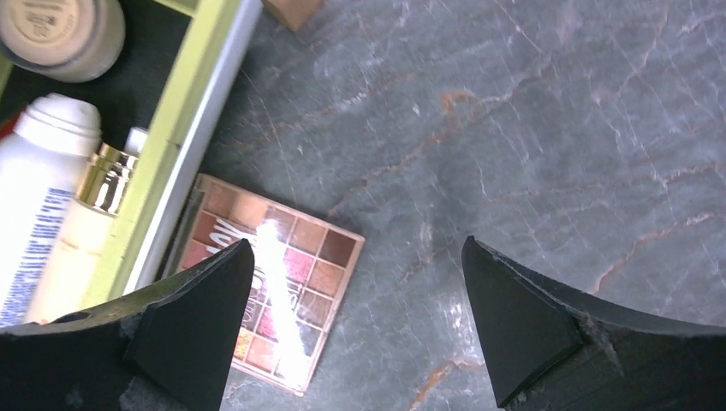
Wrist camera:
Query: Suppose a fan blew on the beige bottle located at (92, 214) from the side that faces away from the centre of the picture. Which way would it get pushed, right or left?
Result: right
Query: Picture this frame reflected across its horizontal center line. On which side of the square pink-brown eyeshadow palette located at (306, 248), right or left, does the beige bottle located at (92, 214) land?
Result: left
